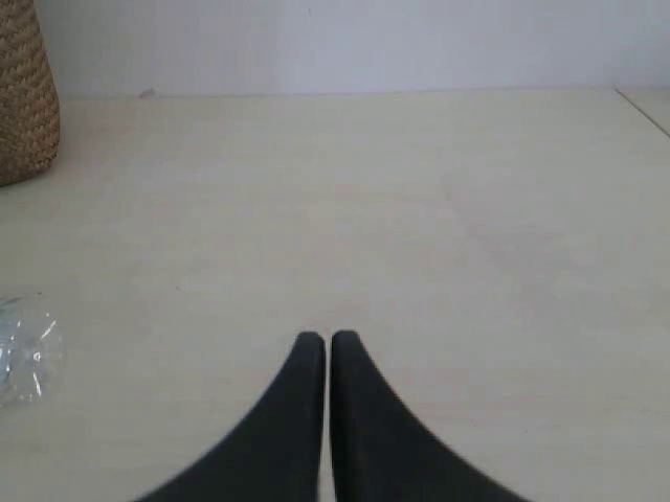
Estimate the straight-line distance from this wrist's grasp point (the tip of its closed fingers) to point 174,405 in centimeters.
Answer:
21.5

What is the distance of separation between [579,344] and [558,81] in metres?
0.430

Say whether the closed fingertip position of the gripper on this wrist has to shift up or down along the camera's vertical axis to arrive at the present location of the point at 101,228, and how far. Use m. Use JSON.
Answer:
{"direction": "up", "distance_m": 0.032}

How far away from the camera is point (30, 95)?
1.588ft

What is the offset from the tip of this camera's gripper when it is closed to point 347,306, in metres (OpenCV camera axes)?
(0.010, 0.023, 0.239)

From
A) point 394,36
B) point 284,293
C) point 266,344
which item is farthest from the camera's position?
point 394,36

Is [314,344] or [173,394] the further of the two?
[173,394]

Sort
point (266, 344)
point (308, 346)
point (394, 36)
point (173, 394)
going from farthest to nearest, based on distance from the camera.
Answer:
1. point (394, 36)
2. point (266, 344)
3. point (173, 394)
4. point (308, 346)

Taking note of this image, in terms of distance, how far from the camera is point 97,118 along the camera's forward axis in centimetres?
61.7

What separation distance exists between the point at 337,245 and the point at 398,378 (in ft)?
0.438

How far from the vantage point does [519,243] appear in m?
0.410

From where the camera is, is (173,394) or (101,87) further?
(101,87)

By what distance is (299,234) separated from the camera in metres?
0.426

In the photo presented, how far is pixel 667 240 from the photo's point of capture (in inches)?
16.10

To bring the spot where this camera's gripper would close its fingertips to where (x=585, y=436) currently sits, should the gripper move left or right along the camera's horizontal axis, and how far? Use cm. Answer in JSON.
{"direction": "right", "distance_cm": 13.6}

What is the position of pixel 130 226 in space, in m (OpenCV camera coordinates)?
(-0.173, -0.002, 0.443)

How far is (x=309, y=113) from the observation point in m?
0.616

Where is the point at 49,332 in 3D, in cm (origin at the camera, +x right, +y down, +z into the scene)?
(-19.0, 6.9, 34.9)

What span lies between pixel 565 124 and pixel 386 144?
203mm

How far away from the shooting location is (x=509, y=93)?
2.126 ft

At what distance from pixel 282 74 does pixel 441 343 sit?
16.69 inches

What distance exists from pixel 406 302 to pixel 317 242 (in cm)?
9.5

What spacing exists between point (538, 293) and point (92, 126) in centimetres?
50.9

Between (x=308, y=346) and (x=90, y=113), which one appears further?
(x=90, y=113)

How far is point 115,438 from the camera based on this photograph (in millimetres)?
285

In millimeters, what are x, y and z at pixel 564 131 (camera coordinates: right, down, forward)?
(250, -106, 562)

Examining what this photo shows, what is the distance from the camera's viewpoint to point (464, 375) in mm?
311
